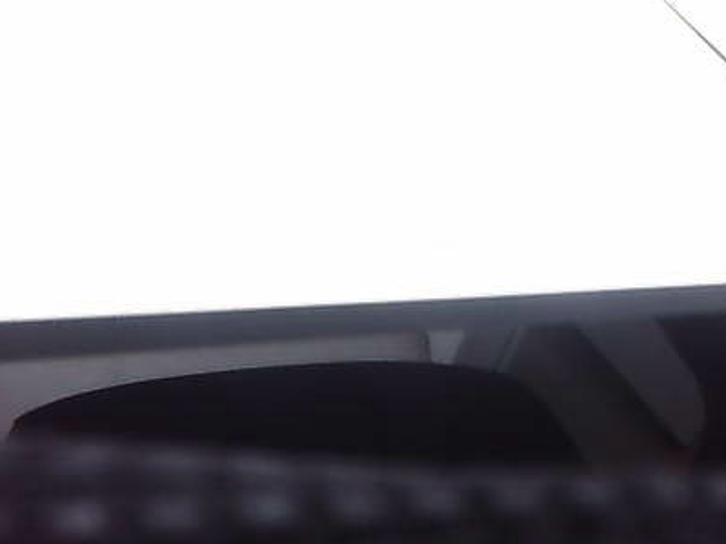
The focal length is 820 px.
1. What's the depth of the table @ 277,82 in this frame?
About 49.3 centimetres
2. Please identify which of point 568,261 and point 619,390 is nearest the camera.
Point 568,261
3. What's the 3D distance the table @ 277,82 to point 723,155?
About 30.7 centimetres
4. Tell me how far into the scene point 723,155 sits, measured from the camera.
About 55.9 centimetres
5. What's nearer the camera in this picture, point 73,93 or point 413,82?
Point 73,93
6. Along the camera's viewing axis, how much farther is point 315,137 than point 15,222?
About 10.1 centimetres
